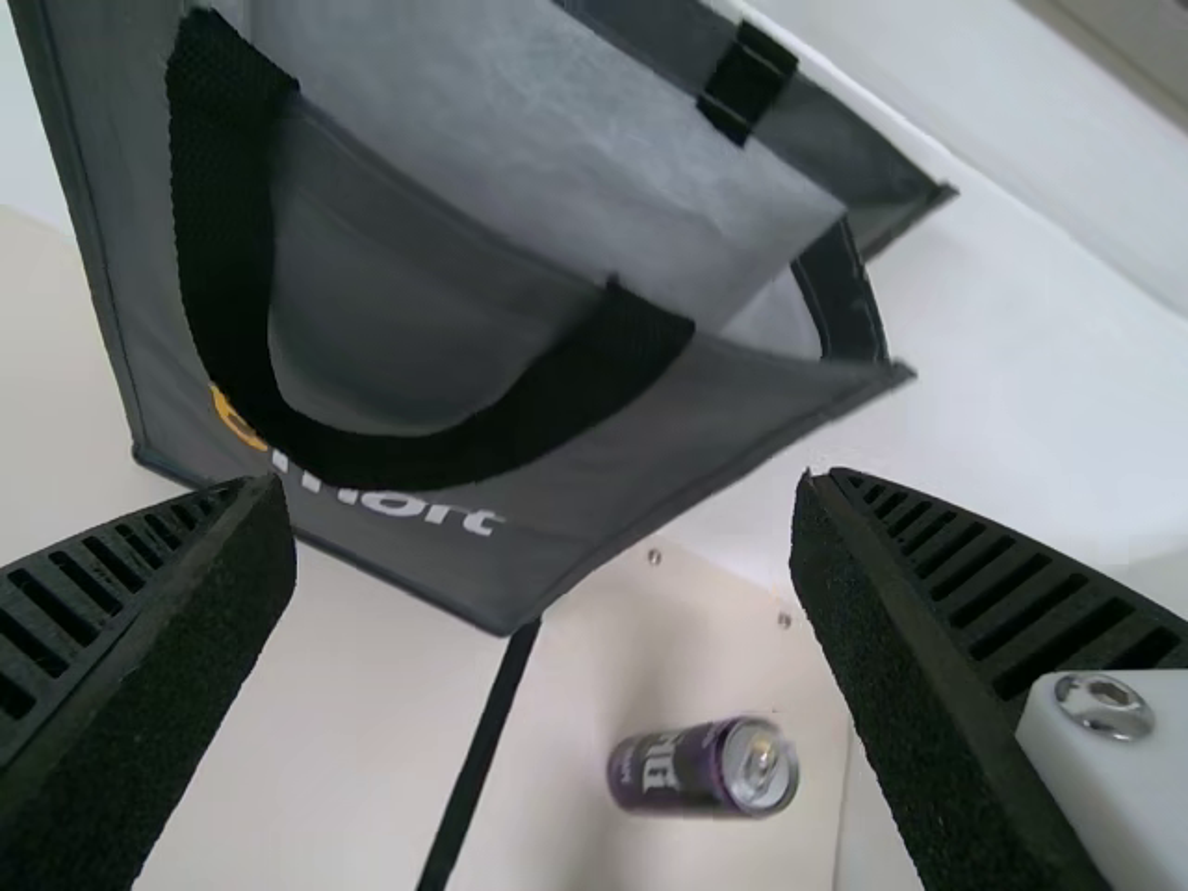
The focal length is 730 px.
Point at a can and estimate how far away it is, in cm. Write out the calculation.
Position in the image: (702, 767)
Edges: (700, 815), (704, 722)
Apparent span = √((704 - 700)² + (815 - 722)²) = 93 px
Physical span ≈ 5.6 cm
Depth = focal length · physical span / apparent span = 730 · 5.6 / 93 = 44.0 cm
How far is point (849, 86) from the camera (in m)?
0.317
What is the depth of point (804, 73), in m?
0.303
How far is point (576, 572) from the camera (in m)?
0.423
